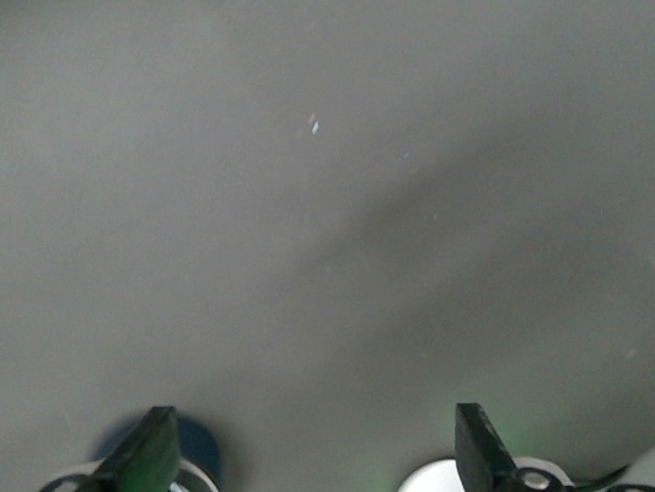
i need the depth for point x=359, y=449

Maybe 0.659 m.

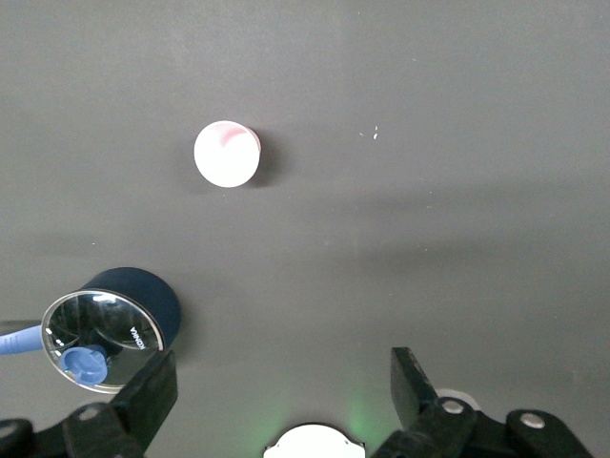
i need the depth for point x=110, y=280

Maybe 0.534 m.

